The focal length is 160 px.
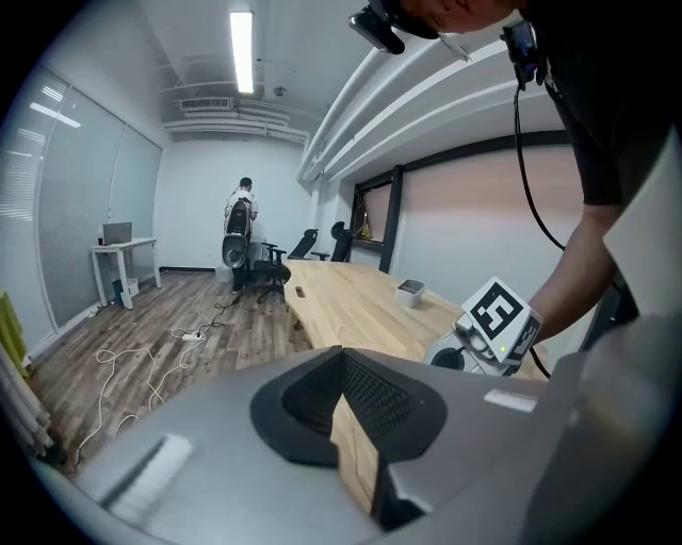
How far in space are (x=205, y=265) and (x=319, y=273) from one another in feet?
9.752

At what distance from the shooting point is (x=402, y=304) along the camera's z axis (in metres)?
0.630

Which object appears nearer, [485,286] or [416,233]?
[485,286]

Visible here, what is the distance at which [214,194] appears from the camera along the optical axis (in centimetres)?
237.2

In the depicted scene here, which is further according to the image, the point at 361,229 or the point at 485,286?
the point at 361,229

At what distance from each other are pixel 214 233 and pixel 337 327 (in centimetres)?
326.5

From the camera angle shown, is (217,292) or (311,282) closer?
(311,282)

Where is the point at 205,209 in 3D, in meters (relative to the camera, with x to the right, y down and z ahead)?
(-2.488, -1.128, 2.353)

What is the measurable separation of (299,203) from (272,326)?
2.517 metres

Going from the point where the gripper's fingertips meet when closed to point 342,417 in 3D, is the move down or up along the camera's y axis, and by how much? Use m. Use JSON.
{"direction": "down", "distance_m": 0.160}

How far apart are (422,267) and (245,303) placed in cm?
211.2

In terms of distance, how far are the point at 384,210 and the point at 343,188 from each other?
79.7cm

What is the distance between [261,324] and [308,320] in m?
1.422

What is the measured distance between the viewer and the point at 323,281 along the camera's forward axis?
2.661ft

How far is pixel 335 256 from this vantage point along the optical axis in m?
1.511

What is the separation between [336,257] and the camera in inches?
60.22

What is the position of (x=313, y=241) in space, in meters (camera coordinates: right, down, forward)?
(-0.373, -0.415, 2.260)

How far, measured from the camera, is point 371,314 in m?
0.523

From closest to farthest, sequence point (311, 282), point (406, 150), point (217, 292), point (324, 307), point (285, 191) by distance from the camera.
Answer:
1. point (324, 307)
2. point (311, 282)
3. point (406, 150)
4. point (217, 292)
5. point (285, 191)

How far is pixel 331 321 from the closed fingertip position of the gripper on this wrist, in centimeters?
35.3

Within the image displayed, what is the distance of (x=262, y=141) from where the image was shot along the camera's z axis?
2492 mm

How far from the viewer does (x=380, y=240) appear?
205.3 cm

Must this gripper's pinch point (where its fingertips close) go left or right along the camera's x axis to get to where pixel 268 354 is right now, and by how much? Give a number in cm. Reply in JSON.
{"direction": "left", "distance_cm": 59.8}

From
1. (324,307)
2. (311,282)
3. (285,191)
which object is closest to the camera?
(324,307)

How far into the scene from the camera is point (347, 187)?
2.351 meters

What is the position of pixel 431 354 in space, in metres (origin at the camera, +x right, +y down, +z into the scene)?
(0.139, 0.130, 0.210)

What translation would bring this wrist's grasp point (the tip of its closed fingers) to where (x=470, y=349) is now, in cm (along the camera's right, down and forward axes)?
(16.4, 5.2, 5.5)
